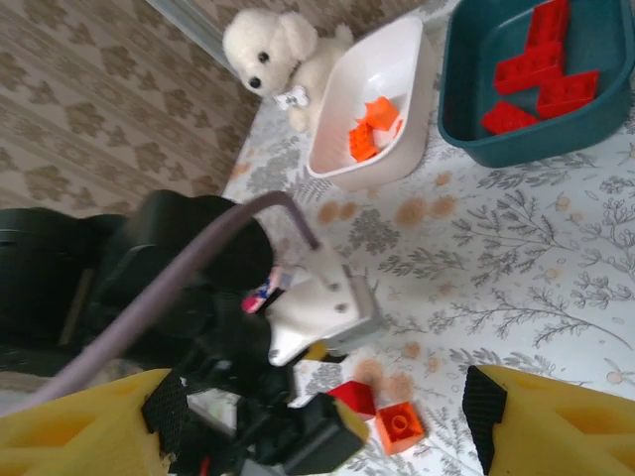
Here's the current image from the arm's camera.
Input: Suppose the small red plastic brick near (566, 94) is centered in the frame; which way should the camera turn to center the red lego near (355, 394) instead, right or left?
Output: left
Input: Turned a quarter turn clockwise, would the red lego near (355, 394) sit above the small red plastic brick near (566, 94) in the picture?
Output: yes
